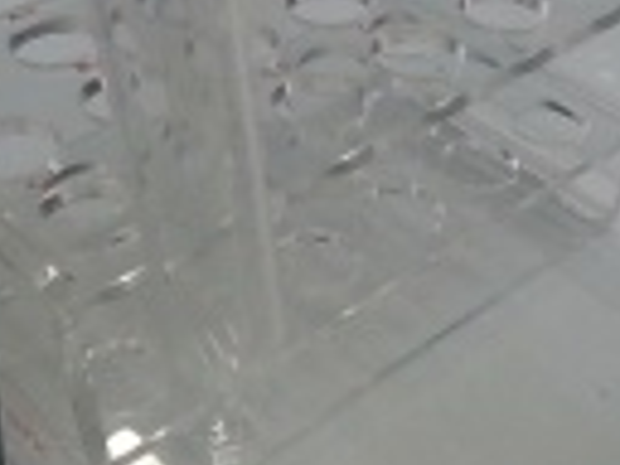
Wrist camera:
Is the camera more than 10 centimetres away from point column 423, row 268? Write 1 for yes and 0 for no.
1
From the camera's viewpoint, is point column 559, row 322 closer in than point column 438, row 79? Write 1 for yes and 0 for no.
0
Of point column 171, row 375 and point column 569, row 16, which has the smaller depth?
Point column 171, row 375.
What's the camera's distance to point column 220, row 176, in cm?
17.3 centimetres.
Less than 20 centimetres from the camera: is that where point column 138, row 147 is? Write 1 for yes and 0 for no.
1
